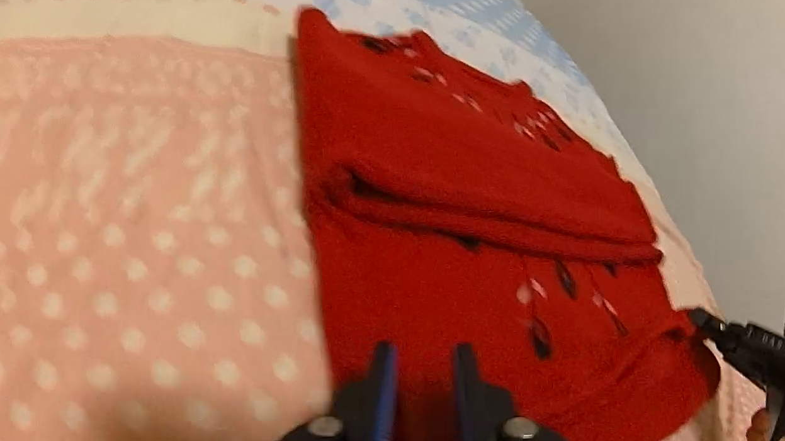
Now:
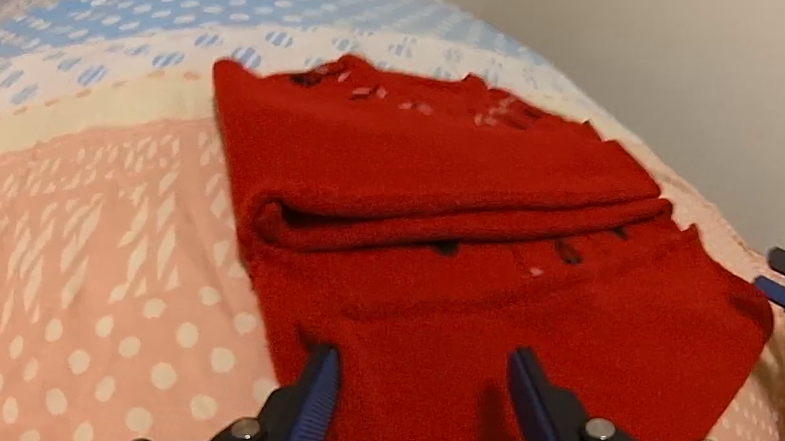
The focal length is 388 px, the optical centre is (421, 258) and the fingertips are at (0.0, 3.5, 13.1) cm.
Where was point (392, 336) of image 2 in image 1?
[418, 312]
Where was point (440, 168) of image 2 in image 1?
[485, 171]
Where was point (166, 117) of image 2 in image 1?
[241, 46]
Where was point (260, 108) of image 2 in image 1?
[339, 67]
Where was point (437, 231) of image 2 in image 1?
[469, 229]
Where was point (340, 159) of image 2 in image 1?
[406, 141]
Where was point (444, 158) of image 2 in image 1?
[489, 162]
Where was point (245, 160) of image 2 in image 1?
[323, 118]
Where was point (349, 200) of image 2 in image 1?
[407, 182]
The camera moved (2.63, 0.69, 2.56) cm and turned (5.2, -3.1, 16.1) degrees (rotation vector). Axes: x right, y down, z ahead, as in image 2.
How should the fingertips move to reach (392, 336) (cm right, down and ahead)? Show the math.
Same point in image 1: (418, 312)
Lens distortion: small
Without the rotation = (418, 312) rotated by (-5.2, 3.1, -16.1) degrees = (459, 344)
Parallax in x = 459 − 392 = 67 px
Pixels from centre = 459 − 421 = 38 px
Depth = (focal length × move right − pixels from centre × move ahead) ÷ parallax = (388 × 2.63 − 38 × 2.56) ÷ 67 = (1020.44 − 97.28) ÷ 67 = 923.16 ÷ 67 = 13.8 cm
Right of the camera = (x − centre x) × depth ÷ focal length = (392 − 421) × 13.8 ÷ 388 = -1.0 cm
Down from the camera = (y − centre y) × depth ÷ focal length = (336 − 258) × 13.8 ÷ 388 = 2.8 cm
From the fingertips = (right, down, depth) − fingertips = (-1.0, 2.8, 13.8) − (0.0, 3.5, 13.1) = (-1.0, -0.7, 0.7) cm
Between the fingers? maybe
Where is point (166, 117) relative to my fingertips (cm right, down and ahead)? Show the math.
Same point in image 1: (241, 46)
Lens distortion: too large to triangulate
Depth ≈ 19.2 cm
Right of the camera ≈ -15.9 cm
Down from the camera ≈ -8.8 cm
From the fingertips = (right, down, depth) − fingertips = (-15.9, -8.8, 19.2) − (0.0, 3.5, 13.1) = (-15.9, -12.3, 6.1) cm
Between the fingers? no
